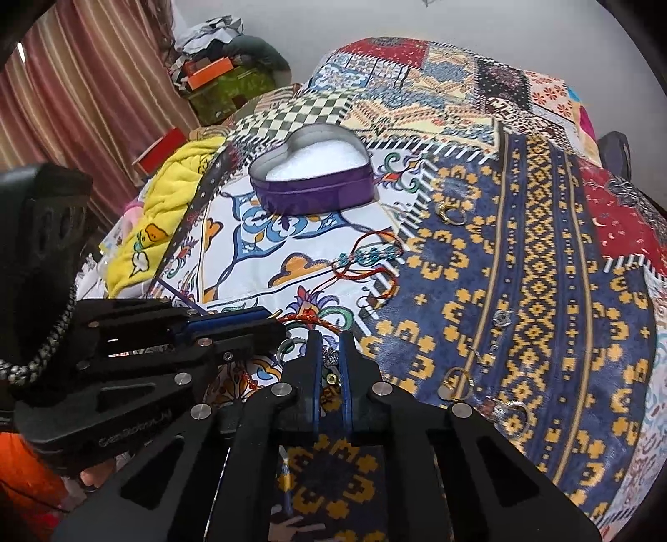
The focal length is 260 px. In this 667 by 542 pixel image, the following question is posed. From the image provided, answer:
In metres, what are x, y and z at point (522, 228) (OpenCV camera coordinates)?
(0.147, -0.035, 0.150)

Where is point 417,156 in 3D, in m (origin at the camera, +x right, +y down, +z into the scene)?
(0.079, -0.102, 0.195)

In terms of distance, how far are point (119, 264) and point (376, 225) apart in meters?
0.51

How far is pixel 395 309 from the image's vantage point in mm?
138

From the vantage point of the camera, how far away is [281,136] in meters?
0.28

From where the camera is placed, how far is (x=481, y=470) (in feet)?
0.13

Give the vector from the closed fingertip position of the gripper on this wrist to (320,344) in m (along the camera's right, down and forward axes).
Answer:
(-0.003, -0.008, -0.024)

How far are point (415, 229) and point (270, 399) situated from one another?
0.14 m

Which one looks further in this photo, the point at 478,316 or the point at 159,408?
the point at 478,316

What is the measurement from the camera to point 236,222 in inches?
7.95

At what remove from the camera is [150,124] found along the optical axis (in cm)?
121.8

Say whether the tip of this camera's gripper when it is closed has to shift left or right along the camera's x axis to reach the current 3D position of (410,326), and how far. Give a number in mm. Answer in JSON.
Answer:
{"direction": "right", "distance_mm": 44}

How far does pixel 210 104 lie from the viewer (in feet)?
4.12

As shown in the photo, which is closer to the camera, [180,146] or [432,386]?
[432,386]

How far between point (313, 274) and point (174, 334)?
9.1 centimetres

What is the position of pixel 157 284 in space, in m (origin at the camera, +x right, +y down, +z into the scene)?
(-0.151, 0.008, 0.197)

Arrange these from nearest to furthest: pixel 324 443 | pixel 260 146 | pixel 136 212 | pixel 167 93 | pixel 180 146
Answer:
pixel 324 443
pixel 260 146
pixel 136 212
pixel 180 146
pixel 167 93

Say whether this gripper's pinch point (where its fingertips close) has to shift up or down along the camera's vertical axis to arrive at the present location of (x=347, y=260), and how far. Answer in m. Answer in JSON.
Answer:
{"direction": "up", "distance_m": 0.046}

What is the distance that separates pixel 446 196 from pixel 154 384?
8.47 inches

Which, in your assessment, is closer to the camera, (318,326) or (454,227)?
(318,326)

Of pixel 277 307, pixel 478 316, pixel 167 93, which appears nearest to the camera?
pixel 478 316

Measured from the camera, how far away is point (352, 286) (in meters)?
0.15

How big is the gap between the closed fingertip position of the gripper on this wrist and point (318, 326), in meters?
0.02

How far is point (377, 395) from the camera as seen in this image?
0.07 m

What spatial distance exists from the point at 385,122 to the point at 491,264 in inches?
6.71

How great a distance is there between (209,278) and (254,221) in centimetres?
6.1

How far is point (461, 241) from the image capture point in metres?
0.15
